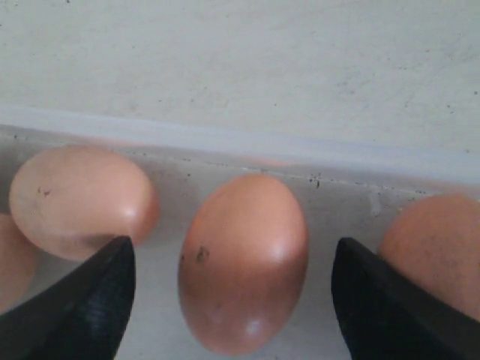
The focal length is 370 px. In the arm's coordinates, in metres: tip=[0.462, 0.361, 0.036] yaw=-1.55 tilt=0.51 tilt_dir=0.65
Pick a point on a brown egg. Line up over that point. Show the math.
Brown egg: at (242, 266)
Going straight down, the gripper lands at: (236, 261)
Offset right in the picture: about 0.006 m
Offset up in the picture: about 0.002 m
Picture right, in the arm's axes = (cos(yaw), sin(yaw)) = (cos(-1.55), sin(-1.55)) = (0.021, -1.000)
Picture up, in the arm's axes = (-sin(yaw), cos(yaw)) = (1.000, 0.021)
Move = offset right * picture right + offset up * picture up = 0.006 * (0.021, -1.000) + 0.002 * (1.000, 0.021) = (0.002, -0.006) m
Goal = tip + move = (0.462, 0.361) + (0.002, -0.006) = (0.464, 0.355) m
Length of the move = sqrt(0.002^2 + (-0.006)^2) = 0.006 m
Lined up to begin with (within 0.02 m)? 0.006 < 0.02, so yes
